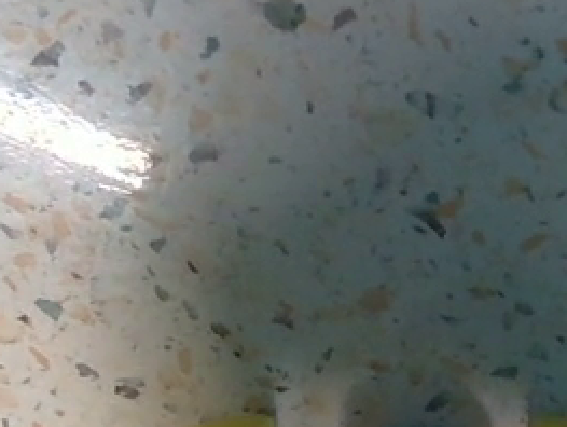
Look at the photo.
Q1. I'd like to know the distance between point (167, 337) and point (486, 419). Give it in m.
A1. about 0.035 m

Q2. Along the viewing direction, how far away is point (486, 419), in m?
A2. about 0.091 m

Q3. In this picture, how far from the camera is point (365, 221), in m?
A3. about 0.083 m

